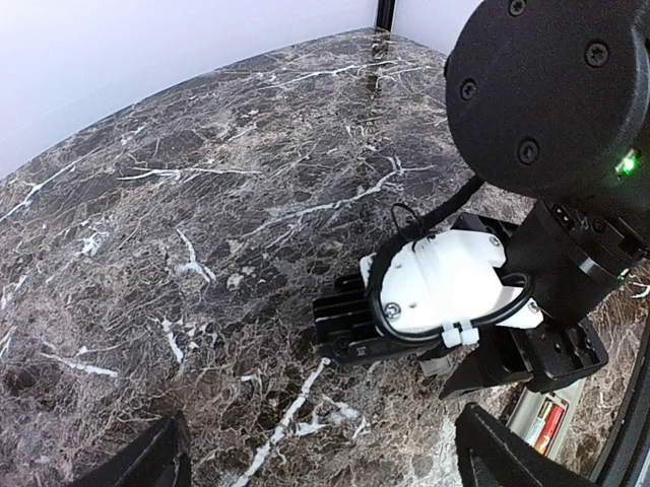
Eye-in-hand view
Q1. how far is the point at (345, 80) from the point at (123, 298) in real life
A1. 43.4cm

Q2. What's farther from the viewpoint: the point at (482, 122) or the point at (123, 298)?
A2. the point at (123, 298)

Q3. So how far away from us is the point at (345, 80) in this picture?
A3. 49.7cm

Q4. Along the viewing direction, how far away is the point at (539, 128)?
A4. 6.4cm

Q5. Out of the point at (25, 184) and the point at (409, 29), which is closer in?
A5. the point at (25, 184)

